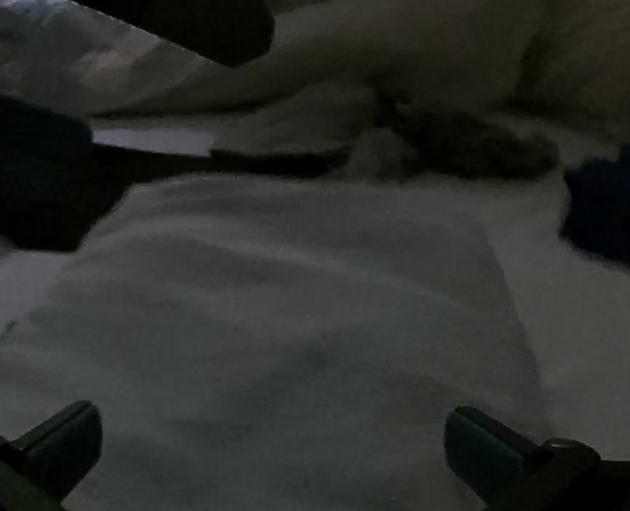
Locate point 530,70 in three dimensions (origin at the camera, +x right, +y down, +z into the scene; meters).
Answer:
(0.344, -0.294, 0.792)

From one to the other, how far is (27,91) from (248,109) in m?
0.386

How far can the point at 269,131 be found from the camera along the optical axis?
1.850ft

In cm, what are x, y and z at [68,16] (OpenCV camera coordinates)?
(-39.2, -39.5, 76.8)

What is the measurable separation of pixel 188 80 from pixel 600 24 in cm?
61.8

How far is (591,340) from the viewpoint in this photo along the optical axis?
29.3 cm

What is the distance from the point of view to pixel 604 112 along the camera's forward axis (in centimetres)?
74.9

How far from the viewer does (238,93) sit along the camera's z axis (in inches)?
29.09

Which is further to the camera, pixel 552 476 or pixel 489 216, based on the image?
pixel 489 216

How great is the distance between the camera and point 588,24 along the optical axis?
2.321 feet

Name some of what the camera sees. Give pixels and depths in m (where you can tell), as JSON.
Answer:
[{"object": "heaped bedding", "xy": [534, 10], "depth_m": 0.738}, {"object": "pale folded cloth", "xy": [280, 329]}]

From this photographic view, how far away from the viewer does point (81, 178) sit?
0.498 meters

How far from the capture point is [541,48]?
0.766 metres

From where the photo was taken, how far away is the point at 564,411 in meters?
0.241

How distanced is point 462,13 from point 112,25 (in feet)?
1.737

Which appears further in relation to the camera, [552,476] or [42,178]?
[42,178]

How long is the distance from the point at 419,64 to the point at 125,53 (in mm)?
425

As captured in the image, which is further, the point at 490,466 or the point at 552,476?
the point at 490,466
